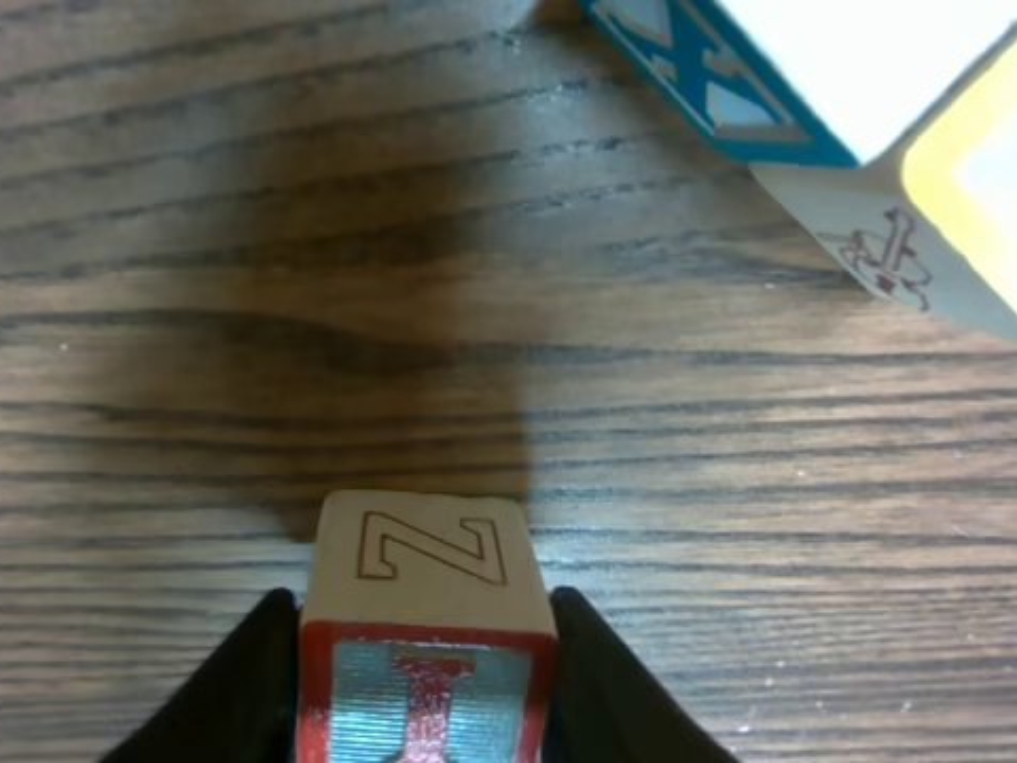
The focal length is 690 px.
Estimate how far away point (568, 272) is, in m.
0.094
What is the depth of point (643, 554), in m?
0.109
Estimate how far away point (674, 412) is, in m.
0.101
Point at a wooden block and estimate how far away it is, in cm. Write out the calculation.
Position in the image: (431, 643)
Opposite edges: (301, 625), (553, 634)
Size in the image = sqrt((553 - 301)^2 + (634 - 625)^2) = 252 px
Physical size: about 2.9 cm
Depth = focal length * physical size / size in the image = 690 * 2.9 / 252 = 7.9 cm
